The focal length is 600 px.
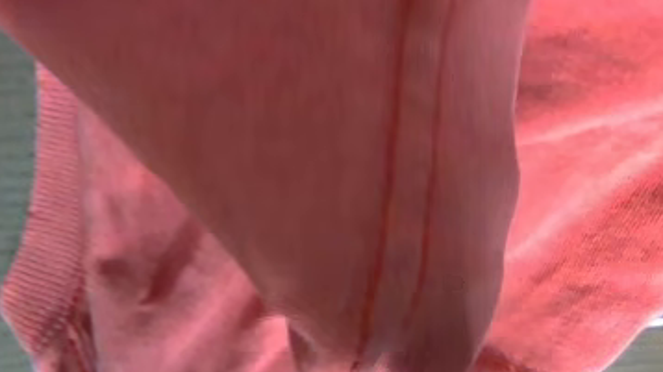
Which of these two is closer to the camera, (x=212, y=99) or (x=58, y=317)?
(x=212, y=99)

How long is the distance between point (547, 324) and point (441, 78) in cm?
8.0

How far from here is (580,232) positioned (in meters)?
0.147

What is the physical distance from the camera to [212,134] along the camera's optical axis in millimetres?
118

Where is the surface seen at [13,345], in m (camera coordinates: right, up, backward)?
(-0.082, -0.041, -0.160)

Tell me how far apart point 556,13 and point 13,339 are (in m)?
0.153

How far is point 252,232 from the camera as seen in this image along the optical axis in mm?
121

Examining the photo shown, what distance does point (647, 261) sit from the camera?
147 mm

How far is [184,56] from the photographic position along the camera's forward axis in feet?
0.381

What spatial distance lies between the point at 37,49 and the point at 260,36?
0.137 ft

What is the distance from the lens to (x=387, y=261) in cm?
12.0

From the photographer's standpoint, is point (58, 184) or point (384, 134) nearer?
point (384, 134)

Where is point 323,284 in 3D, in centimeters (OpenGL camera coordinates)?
(-0.1, -2.0, -12.2)

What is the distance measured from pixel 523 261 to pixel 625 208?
28 millimetres

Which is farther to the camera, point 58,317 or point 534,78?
point 58,317

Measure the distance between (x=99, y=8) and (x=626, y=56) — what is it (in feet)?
0.350

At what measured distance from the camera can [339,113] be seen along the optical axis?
117mm

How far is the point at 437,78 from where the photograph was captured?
0.117m

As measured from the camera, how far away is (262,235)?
12.1cm

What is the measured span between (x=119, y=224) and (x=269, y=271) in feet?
0.133

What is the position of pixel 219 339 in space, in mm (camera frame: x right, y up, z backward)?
(-28, -38, -150)
